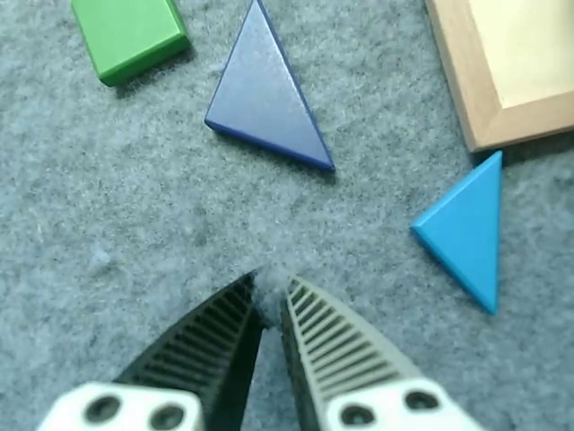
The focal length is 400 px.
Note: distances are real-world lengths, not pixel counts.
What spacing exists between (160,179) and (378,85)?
0.267 ft

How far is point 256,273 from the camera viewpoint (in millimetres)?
130

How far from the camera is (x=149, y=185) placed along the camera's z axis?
145 mm

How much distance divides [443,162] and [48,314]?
146mm

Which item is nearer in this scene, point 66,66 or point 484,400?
point 484,400

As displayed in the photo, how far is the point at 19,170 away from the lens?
6.07 inches

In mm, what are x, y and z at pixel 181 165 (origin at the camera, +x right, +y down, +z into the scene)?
(-37, -18, 143)

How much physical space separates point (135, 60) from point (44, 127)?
0.046 metres

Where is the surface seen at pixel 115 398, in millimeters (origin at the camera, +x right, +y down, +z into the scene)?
(-31, 33, 74)

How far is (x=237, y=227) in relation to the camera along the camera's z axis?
0.138m

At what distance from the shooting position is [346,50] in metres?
0.137

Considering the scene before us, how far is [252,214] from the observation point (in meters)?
0.137

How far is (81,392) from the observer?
7.4 cm

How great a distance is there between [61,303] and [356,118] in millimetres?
122

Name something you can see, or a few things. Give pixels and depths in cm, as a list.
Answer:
- dark blue triangle [265, 100]: 13.1 cm

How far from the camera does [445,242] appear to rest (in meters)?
0.118

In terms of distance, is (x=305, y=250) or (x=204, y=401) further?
(x=305, y=250)

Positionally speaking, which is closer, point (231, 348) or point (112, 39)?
point (231, 348)
